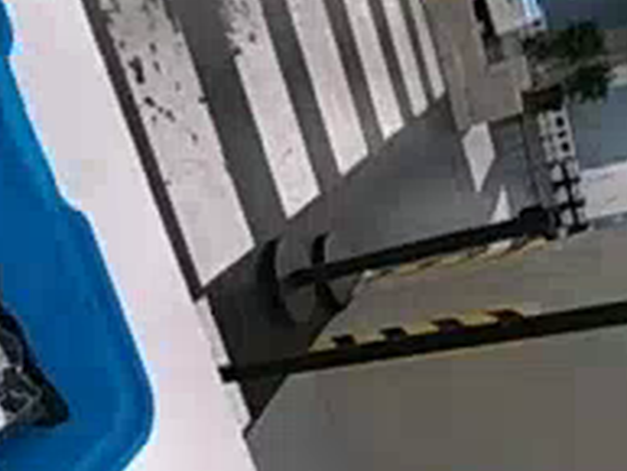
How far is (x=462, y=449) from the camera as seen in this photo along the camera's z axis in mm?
2521

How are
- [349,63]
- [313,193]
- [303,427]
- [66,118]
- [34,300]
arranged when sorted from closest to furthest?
[34,300] < [66,118] < [303,427] < [313,193] < [349,63]

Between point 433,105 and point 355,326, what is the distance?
3500mm

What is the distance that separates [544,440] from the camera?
7.940 ft

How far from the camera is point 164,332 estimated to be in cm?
51.9

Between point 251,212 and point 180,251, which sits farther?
point 251,212

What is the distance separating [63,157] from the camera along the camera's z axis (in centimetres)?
44.8

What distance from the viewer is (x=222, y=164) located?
2292mm

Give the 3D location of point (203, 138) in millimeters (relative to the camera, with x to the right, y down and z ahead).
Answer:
(-350, -304, 2204)

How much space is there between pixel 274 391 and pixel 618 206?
36.587 ft

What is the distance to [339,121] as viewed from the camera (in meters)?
3.50

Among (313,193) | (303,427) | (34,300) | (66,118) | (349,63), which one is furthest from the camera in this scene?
(349,63)

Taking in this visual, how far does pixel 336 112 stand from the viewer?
3.46m

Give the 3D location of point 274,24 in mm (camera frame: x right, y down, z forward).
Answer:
(-171, -874, 2985)

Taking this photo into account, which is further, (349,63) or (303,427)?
(349,63)

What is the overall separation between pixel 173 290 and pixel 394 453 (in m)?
2.24

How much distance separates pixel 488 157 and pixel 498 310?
579.6 centimetres

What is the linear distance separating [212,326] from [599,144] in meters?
11.47

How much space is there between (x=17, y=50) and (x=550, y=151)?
1270.5cm

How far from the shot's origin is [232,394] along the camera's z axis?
2039mm

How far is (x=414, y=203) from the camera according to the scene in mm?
4547

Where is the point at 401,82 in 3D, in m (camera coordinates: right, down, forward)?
(0.569, -1.021, 4.921)
